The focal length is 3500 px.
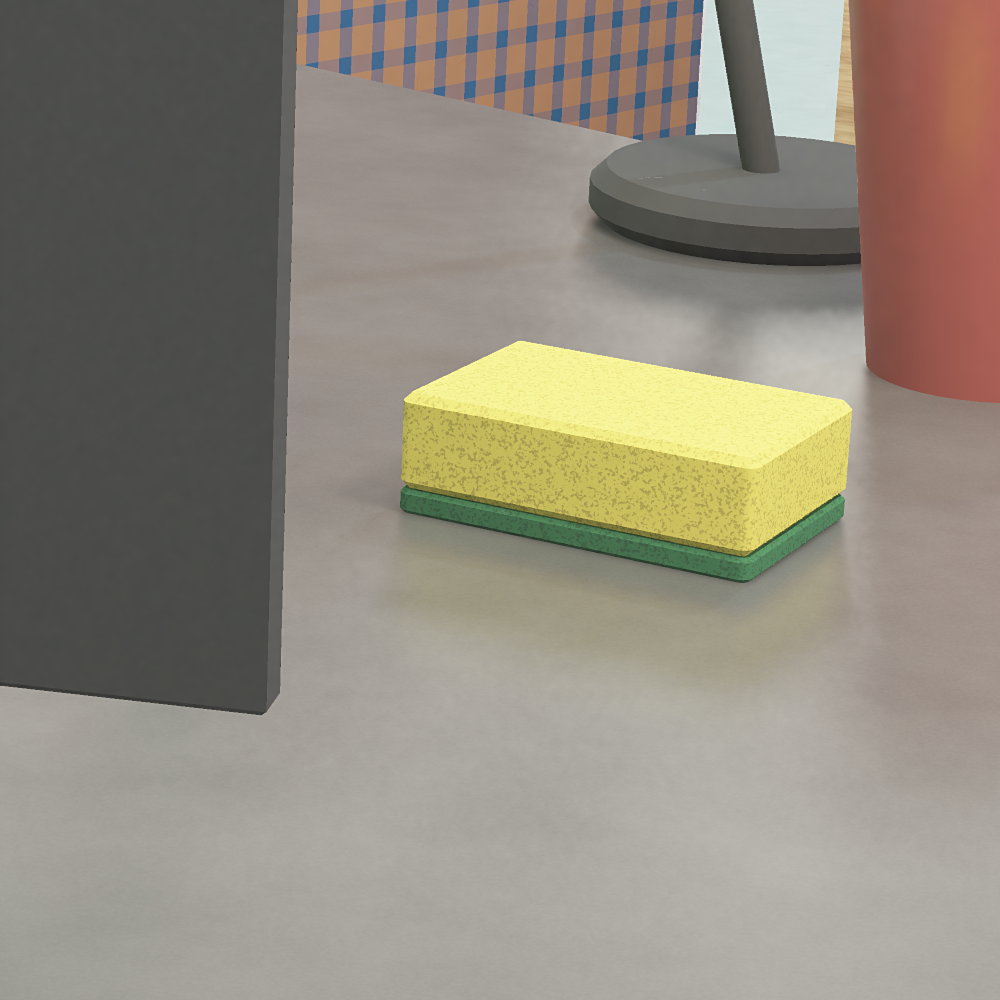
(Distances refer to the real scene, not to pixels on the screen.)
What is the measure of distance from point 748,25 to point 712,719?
429 mm

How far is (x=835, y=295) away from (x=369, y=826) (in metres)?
0.42

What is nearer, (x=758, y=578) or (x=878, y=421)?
(x=758, y=578)

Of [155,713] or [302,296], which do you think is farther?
[302,296]

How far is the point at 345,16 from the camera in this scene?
84.16 inches

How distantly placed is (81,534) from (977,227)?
1.495 ft

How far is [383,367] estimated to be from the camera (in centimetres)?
94.1

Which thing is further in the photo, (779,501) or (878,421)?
(878,421)

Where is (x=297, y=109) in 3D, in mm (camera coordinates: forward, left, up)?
(1251, 72, 140)

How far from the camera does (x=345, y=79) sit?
1306 millimetres

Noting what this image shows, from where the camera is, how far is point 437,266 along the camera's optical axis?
3.434 feet

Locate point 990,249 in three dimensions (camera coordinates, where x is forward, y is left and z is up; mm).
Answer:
(916, -129, 66)

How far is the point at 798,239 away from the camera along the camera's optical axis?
105.9cm

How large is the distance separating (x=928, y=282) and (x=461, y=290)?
15.7 centimetres

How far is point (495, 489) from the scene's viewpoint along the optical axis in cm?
81.0

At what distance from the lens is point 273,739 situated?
68.8 centimetres

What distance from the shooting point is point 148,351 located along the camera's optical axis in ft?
1.62
